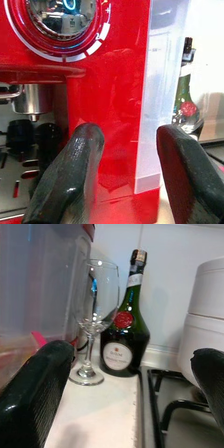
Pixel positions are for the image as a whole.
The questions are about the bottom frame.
<question>Along the optical axis, what's the offset from the spot at (211, 365) to the spot at (121, 329)?</question>
<answer>27.6 centimeters</answer>
<question>Along the optical axis, what's the offset from the spot at (21, 288) to the dark bottle at pixel (124, 336)?</question>
<answer>10.2 centimeters</answer>
<question>Along the optical axis, what's the offset from the spot at (17, 355) to the spot at (131, 265)?</question>
<answer>16.9 centimeters</answer>
<question>How much distance separates the camera from the spot at (147, 375)?</question>
<answer>38.2 centimeters</answer>
<question>The spot at (83, 244) is how far from the camera?</question>
<answer>32.1 centimeters</answer>
